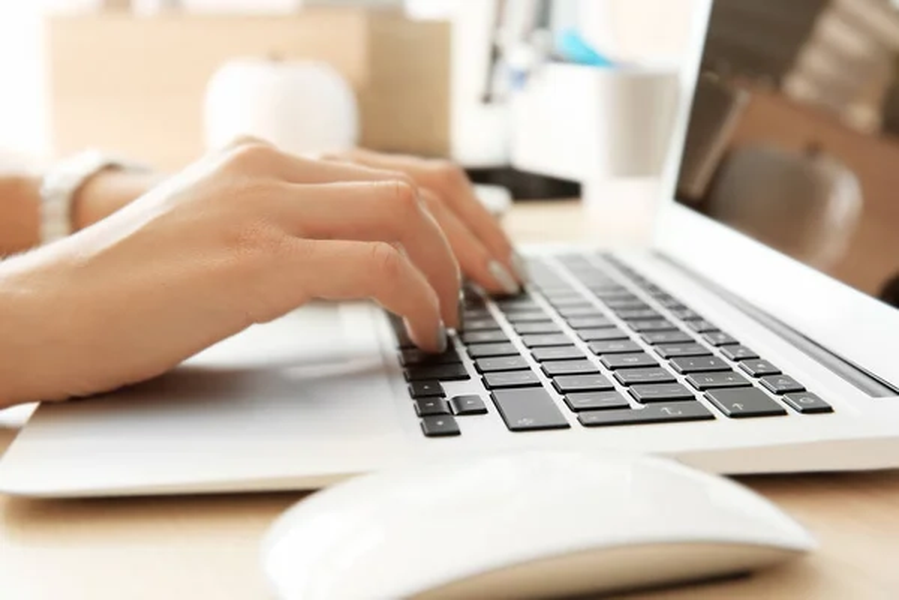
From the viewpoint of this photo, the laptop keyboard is 0.454 meters away.
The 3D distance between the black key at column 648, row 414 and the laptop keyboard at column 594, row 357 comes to 0.049 meters.
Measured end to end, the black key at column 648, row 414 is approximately 0.036 meters.
